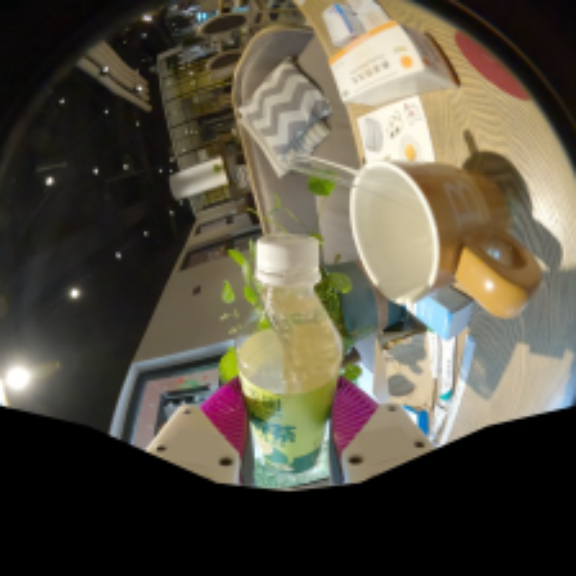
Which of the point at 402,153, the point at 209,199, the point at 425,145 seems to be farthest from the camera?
the point at 209,199

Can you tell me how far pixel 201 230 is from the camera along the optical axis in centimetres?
520.3

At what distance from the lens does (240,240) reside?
4.169 meters

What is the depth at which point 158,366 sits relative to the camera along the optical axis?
5.611 feet

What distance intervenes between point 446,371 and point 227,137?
6019mm

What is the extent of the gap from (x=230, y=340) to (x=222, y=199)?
5130 mm

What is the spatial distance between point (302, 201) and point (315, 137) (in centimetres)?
42.5

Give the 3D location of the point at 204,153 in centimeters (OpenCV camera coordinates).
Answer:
(-216.6, -340.9, 467.9)

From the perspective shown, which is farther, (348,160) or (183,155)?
(183,155)

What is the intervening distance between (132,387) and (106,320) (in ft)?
3.305

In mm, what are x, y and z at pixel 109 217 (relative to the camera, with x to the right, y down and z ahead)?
(-2773, -1070, 2464)

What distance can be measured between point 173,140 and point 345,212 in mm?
5858

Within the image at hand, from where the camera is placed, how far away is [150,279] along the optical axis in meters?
3.240

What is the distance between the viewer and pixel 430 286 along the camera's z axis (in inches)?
3.78

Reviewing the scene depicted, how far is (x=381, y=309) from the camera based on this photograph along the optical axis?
1.006 feet

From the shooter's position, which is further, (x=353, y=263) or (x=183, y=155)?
(x=183, y=155)

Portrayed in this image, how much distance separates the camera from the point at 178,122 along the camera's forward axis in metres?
4.030

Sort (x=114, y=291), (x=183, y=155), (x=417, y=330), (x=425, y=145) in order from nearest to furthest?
(x=425, y=145) < (x=417, y=330) < (x=114, y=291) < (x=183, y=155)

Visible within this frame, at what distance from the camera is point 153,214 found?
4.119m

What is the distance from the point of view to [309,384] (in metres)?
0.094

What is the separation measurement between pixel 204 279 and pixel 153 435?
2172 millimetres

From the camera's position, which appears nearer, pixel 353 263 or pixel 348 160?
pixel 353 263

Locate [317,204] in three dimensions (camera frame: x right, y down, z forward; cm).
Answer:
(16.0, -46.8, 121.3)
